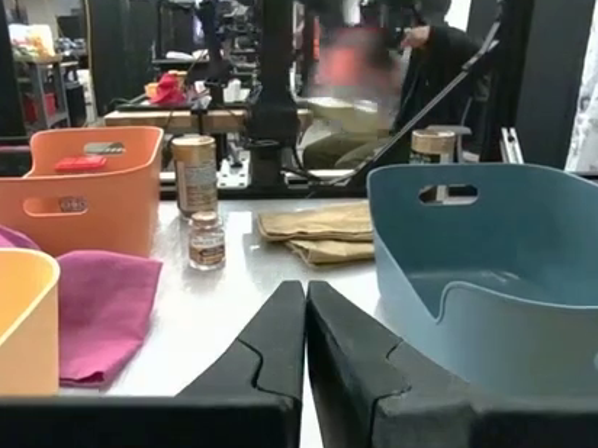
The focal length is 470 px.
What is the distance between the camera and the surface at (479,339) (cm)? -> 25.5 cm
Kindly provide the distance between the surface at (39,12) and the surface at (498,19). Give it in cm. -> 470.4 cm
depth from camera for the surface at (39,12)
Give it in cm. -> 417.5 cm
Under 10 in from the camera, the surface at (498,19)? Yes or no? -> No
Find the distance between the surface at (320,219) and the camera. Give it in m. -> 0.633 m
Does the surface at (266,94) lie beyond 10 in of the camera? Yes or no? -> Yes
